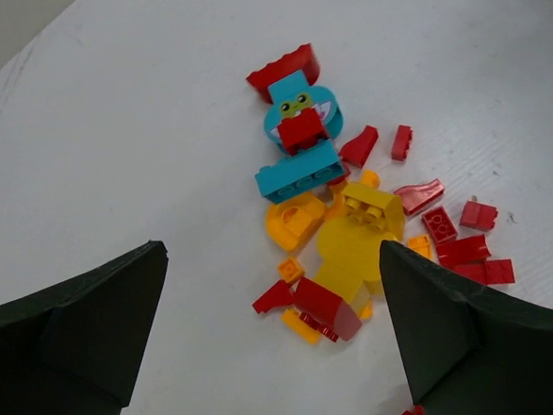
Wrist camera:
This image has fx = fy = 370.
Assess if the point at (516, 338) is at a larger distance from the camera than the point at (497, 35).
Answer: nope
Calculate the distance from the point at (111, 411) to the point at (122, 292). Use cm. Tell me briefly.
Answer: roughly 3.4 centimetres
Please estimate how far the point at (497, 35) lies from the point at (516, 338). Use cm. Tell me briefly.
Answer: Roughly 30.6 centimetres.
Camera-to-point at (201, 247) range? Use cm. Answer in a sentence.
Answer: The point at (201, 247) sits about 33.7 centimetres away.
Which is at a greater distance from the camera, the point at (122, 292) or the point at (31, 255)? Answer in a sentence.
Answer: It would be the point at (31, 255).
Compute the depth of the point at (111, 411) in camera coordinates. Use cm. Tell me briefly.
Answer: Approximately 10.7 centimetres.
